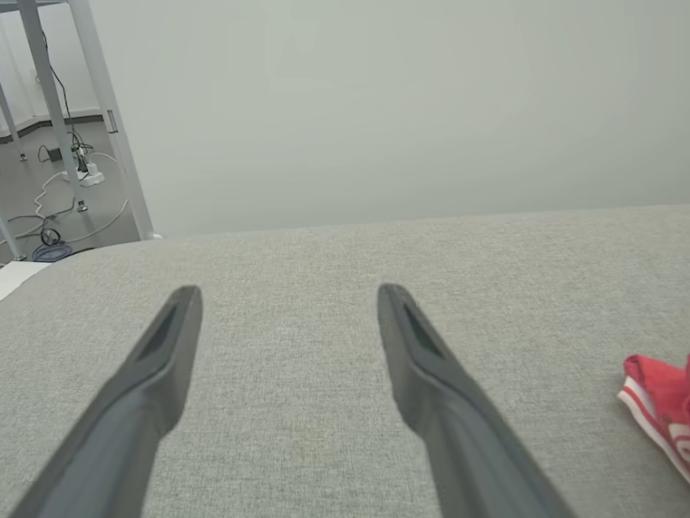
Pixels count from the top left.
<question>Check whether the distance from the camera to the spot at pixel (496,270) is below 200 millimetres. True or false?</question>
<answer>false</answer>
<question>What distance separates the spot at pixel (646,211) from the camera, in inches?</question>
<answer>18.8 inches</answer>
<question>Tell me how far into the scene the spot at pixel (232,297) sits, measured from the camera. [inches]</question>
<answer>13.9 inches</answer>
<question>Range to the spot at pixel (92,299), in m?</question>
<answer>0.367 metres</answer>
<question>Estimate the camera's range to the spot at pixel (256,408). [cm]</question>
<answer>25.5 centimetres</answer>
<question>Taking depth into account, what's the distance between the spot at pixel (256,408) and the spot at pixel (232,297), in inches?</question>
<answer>4.7 inches</answer>
